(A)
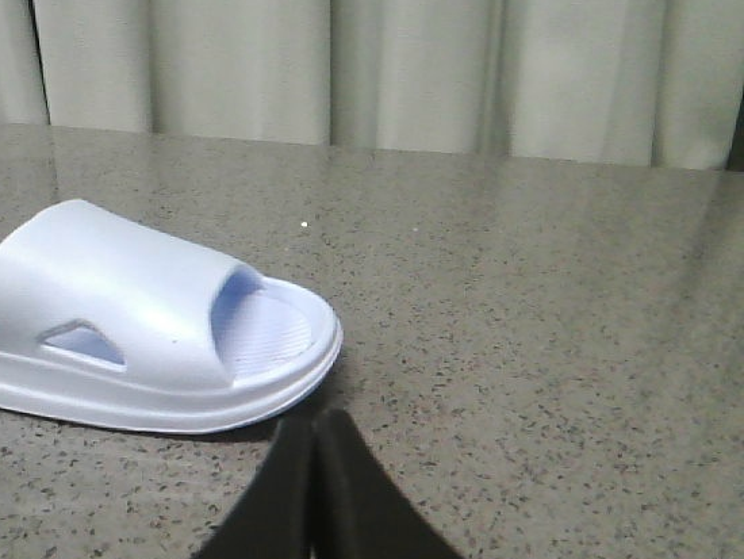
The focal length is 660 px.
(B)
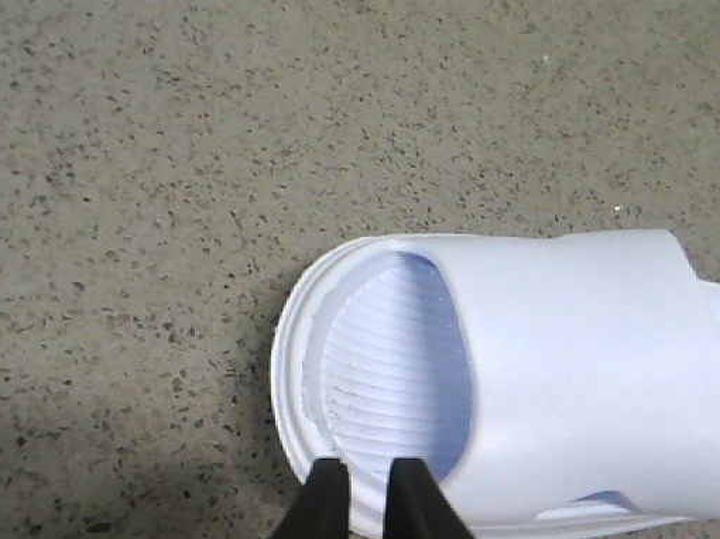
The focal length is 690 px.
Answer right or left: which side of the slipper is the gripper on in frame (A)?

Right

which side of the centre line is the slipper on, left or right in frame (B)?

Right

